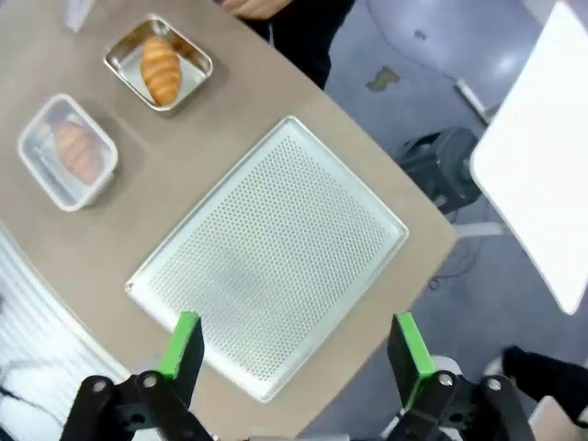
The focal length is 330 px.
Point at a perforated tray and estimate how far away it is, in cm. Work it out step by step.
Position in the image: (277, 265)
Opposite edges: (204, 200), (339, 321)
Span in the image = sqrt((339 - 204)^2 + (321 - 200)^2) = 181 px
Real span ≈ 30.7 cm
Distance from the camera = focal length * real span / span in the image = 330 * 30.7 / 181 = 56.0 cm
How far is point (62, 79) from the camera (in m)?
0.485
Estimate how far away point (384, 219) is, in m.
0.589
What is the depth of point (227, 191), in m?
0.538
